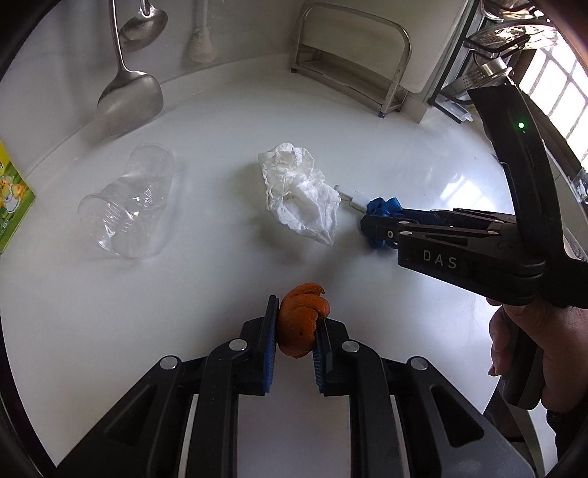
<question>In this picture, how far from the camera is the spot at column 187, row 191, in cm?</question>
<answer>Roughly 19.3 cm from the viewpoint.</answer>
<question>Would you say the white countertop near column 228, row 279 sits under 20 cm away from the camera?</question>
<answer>yes</answer>
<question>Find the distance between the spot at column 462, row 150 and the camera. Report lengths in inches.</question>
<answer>12.9 in or so.</answer>
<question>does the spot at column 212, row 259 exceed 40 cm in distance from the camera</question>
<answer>no</answer>
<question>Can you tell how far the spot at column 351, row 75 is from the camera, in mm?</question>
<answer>Estimated at 340 mm.</answer>
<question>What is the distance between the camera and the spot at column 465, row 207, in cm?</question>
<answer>Roughly 24.2 cm.</answer>
